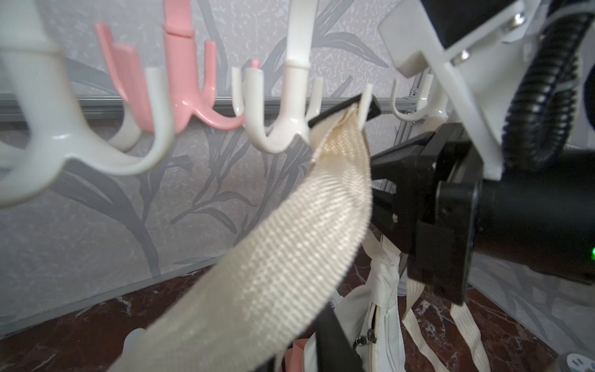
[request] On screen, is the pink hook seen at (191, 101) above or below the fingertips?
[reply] In the image, the pink hook seen at (191, 101) is above the fingertips.
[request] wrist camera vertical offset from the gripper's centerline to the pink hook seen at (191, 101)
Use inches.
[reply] Jog 3.0 inches up.
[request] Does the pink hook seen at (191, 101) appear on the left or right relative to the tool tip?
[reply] Pretty sure it's left.
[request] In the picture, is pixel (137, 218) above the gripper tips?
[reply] Yes.
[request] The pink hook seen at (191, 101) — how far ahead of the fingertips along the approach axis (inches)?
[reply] 1.4 inches ahead.
